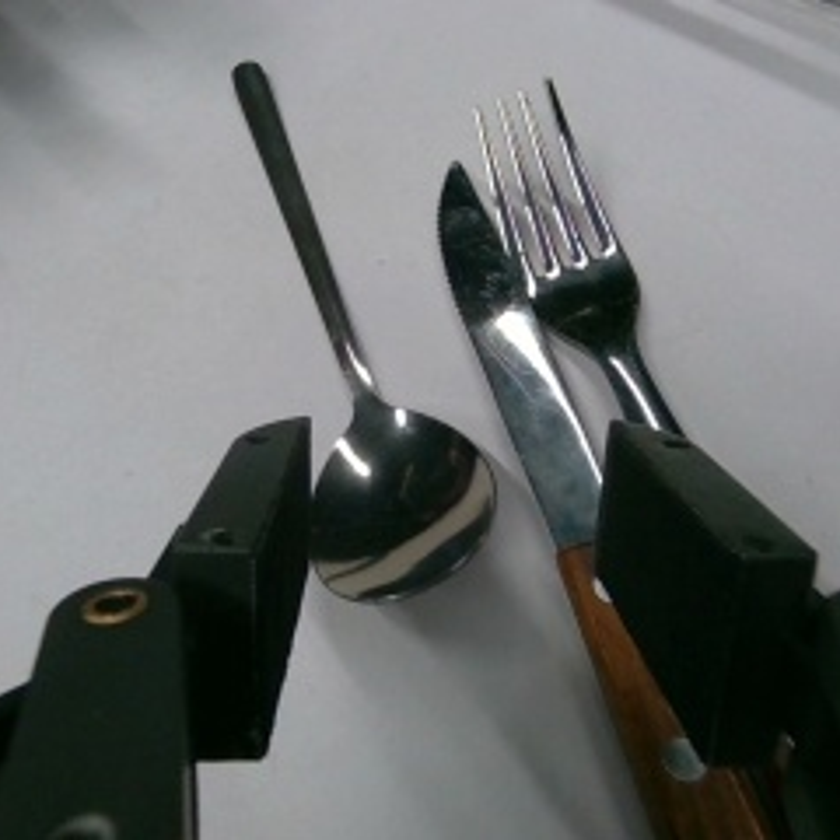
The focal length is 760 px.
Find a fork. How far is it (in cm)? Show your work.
Pixel: (579, 271)
Endpoints: (529, 292), (622, 251)
Apparent size = sqrt((622 - 529)^2 + (292 - 251)^2) = 102 px
Real size ≈ 2.3 cm
Distance from the camera = focal length * real size / apparent size = 760 * 2.3 / 102 = 17.1 cm
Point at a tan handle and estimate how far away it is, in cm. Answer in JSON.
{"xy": [712, 806], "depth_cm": 9.3}
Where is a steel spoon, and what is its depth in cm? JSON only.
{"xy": [404, 488], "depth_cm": 13.8}
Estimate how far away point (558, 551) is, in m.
0.133
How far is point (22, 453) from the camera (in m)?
0.182
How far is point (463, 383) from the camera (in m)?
0.162
